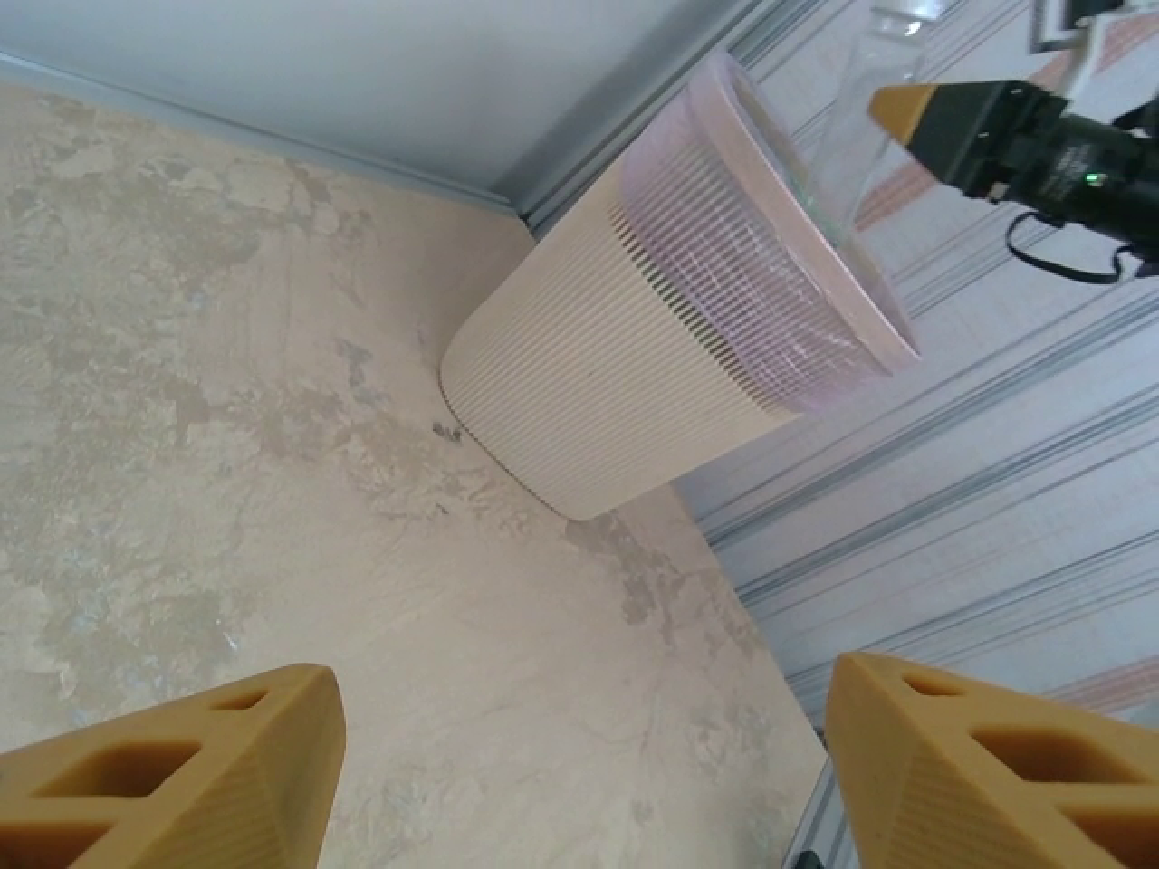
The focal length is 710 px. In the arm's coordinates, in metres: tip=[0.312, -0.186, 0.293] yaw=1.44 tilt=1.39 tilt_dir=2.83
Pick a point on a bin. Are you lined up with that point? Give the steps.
Bin: pixel (634, 362)
Spot straight below the gripper: below the picture
Error right in the picture ≈ 0.153 m
Error up in the picture ≈ 0.328 m
Picture right, in the arm's axes = (cos(yaw), sin(yaw)) = (cos(1.44), sin(1.44)) = (0.130, 0.991)
Picture up, in the arm's axes = (-sin(yaw), cos(yaw)) = (-0.991, 0.130)
Move = error right × picture right + error up × picture up = 0.153 × (0.130, 0.991) + 0.328 × (-0.991, 0.130) = (-0.305, 0.194) m
New position = tip + move = (0.312, -0.186) + (-0.305, 0.194) = (0.007, 0.008) m
Length of the move = √((-0.305)² + 0.194²) = 0.361 m
Lined up (within 0.02 m)? 0.361 ≥ 0.02, so no
